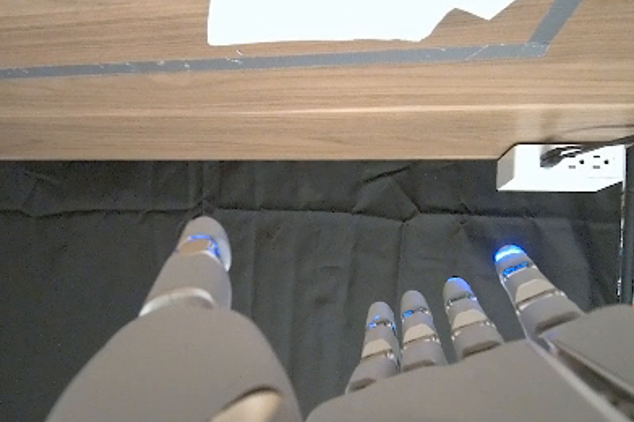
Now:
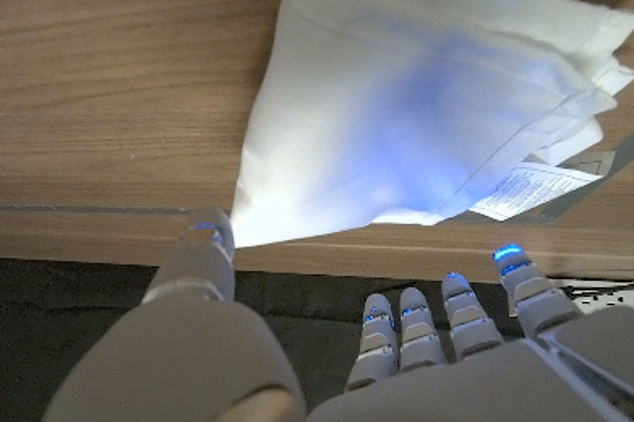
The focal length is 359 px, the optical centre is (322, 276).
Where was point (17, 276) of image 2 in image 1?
out of view
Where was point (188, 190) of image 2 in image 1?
[166, 29]
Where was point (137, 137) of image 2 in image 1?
out of view
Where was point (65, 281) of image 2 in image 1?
[50, 186]
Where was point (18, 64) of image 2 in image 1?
out of view
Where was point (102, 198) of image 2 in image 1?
[76, 51]
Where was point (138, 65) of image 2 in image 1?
out of view
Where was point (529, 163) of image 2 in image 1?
out of view
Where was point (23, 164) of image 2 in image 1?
out of view
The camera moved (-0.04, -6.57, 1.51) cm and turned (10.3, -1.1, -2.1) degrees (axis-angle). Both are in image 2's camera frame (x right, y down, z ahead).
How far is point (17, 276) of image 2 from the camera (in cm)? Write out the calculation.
In image 1: out of view, so can't triangulate
Depth by eye ≈ 80.5 cm
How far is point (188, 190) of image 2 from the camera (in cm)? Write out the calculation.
In image 1: (166, 29)
Lens distortion: small, but non-square pixels can throw off triangulation
Depth by eye ≈ 30.9 cm
